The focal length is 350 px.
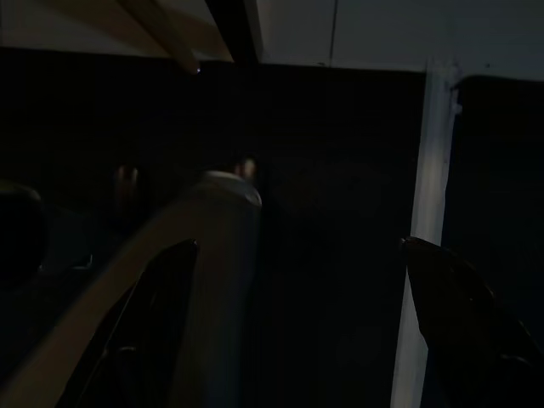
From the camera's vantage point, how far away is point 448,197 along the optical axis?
61.8 cm

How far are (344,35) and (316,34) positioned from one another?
0.050 metres

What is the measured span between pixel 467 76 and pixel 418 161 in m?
0.172

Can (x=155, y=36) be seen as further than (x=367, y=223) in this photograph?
No

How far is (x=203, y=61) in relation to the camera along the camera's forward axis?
592mm

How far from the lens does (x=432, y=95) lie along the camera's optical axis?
59.9cm

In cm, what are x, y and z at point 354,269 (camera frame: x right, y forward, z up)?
(15.7, 63.8, -14.3)

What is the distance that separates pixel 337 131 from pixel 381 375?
492mm

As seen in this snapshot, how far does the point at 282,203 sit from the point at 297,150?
0.329ft

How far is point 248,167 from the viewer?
1.987 ft

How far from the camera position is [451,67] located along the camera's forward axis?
0.594m

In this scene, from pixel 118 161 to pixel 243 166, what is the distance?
23.1cm

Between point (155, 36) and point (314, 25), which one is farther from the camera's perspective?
point (314, 25)

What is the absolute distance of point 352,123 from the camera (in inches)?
23.86

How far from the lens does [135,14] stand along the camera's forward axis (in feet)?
1.321

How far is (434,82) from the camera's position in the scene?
0.597m

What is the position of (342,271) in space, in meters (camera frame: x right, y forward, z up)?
(0.136, 0.639, -0.148)

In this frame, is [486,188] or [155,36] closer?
[155,36]

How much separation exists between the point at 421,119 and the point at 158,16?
460 millimetres

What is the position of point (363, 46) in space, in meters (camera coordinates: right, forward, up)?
(0.162, 0.593, 0.260)

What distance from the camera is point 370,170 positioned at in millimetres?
615
